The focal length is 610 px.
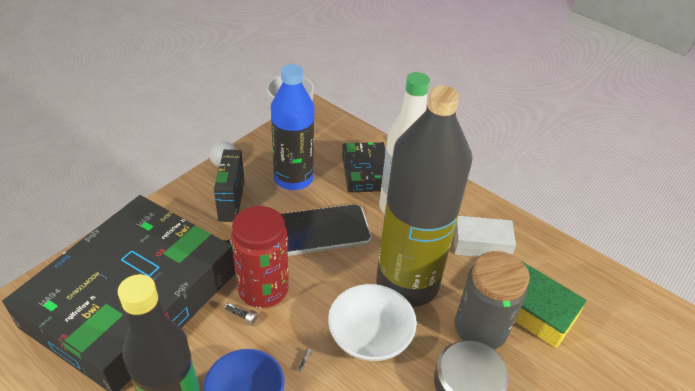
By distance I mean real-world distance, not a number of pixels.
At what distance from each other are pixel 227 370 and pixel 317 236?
0.236m

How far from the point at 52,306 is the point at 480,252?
55.3 centimetres

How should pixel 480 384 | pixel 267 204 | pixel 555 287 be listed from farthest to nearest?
pixel 267 204
pixel 555 287
pixel 480 384

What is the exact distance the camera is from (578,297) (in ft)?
2.582

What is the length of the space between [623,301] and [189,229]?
1.956ft

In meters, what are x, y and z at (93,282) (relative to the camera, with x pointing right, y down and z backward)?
(-0.303, 0.104, -0.746)

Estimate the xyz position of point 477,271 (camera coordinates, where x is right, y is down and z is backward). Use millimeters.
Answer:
(151, 88, -706)

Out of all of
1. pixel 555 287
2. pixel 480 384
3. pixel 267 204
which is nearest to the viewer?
pixel 480 384

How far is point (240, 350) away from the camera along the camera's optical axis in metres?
0.726

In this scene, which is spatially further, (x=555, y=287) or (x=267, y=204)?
(x=267, y=204)

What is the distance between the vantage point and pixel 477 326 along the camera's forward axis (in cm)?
73.5

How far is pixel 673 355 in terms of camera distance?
77.6 centimetres

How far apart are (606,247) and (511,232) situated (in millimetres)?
1311

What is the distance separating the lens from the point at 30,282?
2.434 ft

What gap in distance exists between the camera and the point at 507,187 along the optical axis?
2.200 m

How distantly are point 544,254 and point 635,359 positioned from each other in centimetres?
18.8

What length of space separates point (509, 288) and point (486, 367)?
0.101m

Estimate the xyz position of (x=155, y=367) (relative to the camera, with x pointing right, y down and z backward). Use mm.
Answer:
(-177, 160, -576)

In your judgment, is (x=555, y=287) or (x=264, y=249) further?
(x=555, y=287)

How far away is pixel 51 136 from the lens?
2.270 meters

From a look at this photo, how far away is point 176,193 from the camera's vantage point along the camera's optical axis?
939 millimetres

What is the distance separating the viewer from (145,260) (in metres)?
0.773
